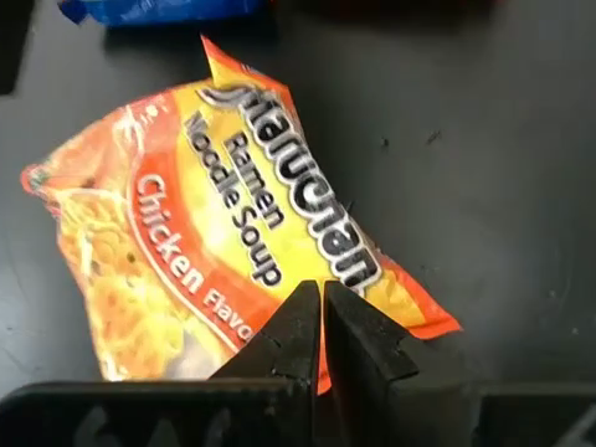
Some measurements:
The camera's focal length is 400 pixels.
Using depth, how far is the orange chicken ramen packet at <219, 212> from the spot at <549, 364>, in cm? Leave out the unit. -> 11.8
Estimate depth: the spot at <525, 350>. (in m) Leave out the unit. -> 0.135
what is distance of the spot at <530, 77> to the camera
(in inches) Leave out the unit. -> 6.3
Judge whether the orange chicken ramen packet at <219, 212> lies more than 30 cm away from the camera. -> no
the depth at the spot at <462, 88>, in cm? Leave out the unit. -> 16.4
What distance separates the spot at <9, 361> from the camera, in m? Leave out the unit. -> 0.173
